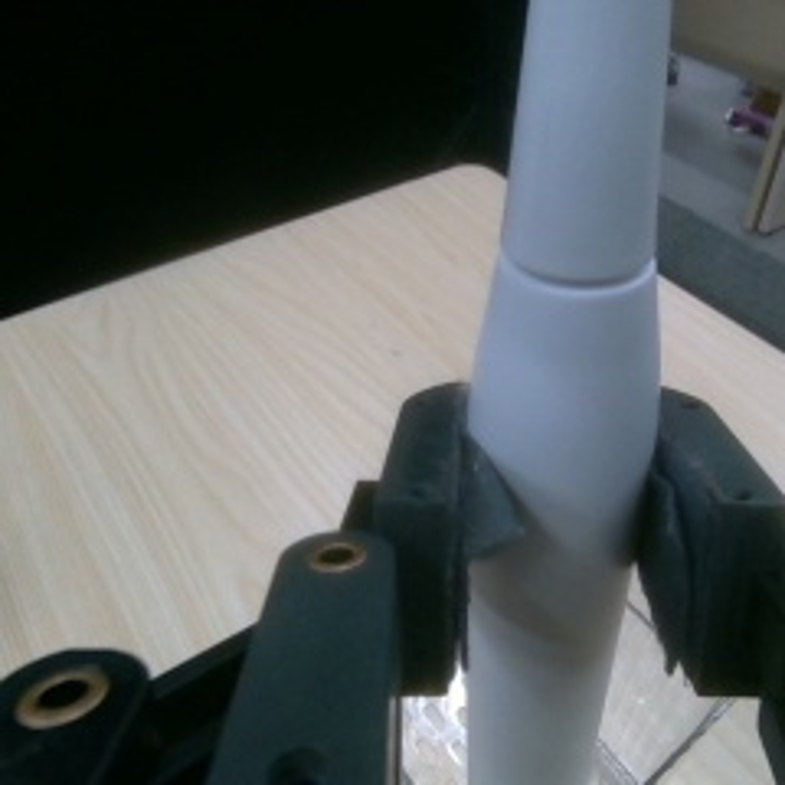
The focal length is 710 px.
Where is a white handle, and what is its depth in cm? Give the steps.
Location: (560, 426)
Endpoints: (472, 390), (659, 394)
Span in pixels = √((659 - 472)² + (394 - 390)²) = 187 px
True span ≈ 2.3 cm
Depth = focal length × true span / span in pixels = 710 × 2.3 / 187 = 8.7 cm
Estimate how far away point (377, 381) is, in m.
0.446
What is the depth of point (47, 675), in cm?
5.9
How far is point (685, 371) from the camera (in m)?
0.457
